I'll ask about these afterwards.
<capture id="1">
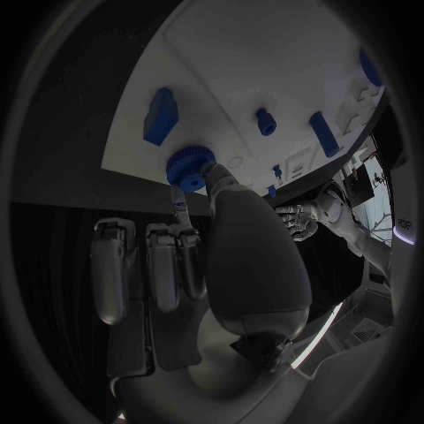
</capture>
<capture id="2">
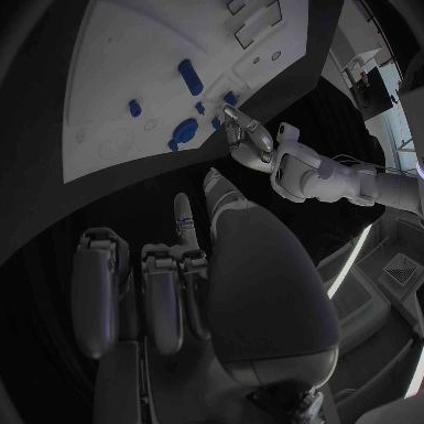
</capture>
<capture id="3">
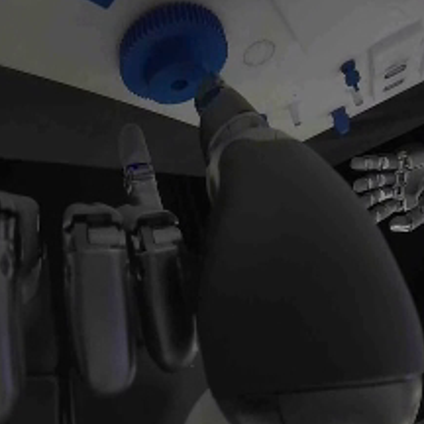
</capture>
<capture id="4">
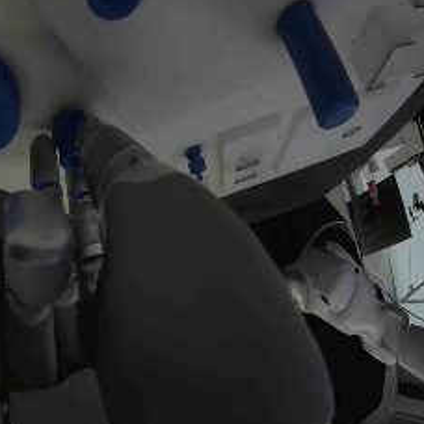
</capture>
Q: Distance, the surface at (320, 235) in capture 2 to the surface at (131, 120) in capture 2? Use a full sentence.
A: Measured in 3D, the distance from the surface at (320, 235) in capture 2 to the surface at (131, 120) in capture 2 is 1384mm.
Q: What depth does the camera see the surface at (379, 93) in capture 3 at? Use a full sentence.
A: The depth at the surface at (379, 93) in capture 3 is 263mm.
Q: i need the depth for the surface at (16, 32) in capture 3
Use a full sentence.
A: The z-distance from the camera to the surface at (16, 32) in capture 3 is 91mm.
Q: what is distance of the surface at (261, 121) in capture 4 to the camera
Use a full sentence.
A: The camera sees the surface at (261, 121) in capture 4 at a depth of 191mm.
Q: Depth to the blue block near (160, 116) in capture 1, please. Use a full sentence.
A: The picture puts the blue block near (160, 116) in capture 1 at a depth of 52mm.
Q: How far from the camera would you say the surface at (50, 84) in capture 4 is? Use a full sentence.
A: The range from the camera to the surface at (50, 84) in capture 4 is 90mm.
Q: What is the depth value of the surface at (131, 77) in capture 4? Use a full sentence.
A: From where the picture was taken, the surface at (131, 77) in capture 4 is about 92mm away.
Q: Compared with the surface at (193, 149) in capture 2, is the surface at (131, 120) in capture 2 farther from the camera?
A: no
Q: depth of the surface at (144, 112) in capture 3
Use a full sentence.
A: Seen from the camera, the surface at (144, 112) in capture 3 lies at a depth of 204mm.
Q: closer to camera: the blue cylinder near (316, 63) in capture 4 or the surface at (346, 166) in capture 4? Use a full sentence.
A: Comparing how far the blue cylinder near (316, 63) in capture 4 and the surface at (346, 166) in capture 4 are from the camera, the nearer is the blue cylinder near (316, 63) in capture 4.
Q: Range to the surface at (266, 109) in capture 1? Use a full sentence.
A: The camera sees the surface at (266, 109) in capture 1 at a depth of 78mm.
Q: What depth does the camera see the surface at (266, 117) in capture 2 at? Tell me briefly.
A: The depth of the surface at (266, 117) in capture 2 is 623mm.
